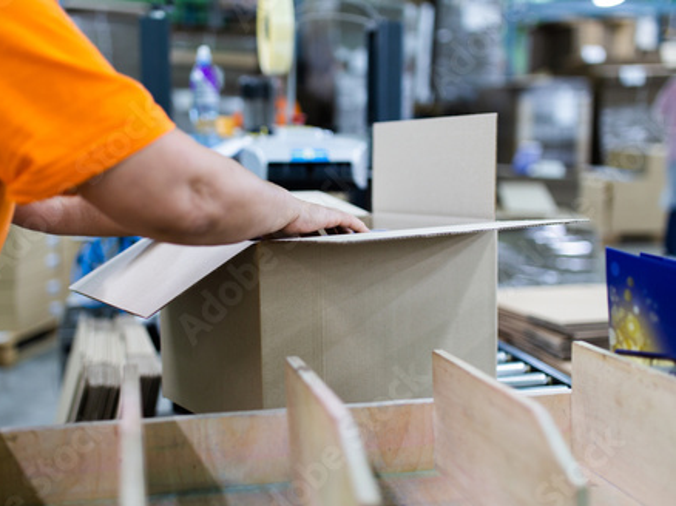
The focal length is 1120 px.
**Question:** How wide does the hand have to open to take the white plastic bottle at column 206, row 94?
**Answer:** roughly 7 centimetres

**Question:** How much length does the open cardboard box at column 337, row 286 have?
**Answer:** It measures roughly 55 centimetres.

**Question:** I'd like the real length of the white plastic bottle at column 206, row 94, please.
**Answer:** 26 centimetres.

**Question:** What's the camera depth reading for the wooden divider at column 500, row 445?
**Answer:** Approximately 118 centimetres.

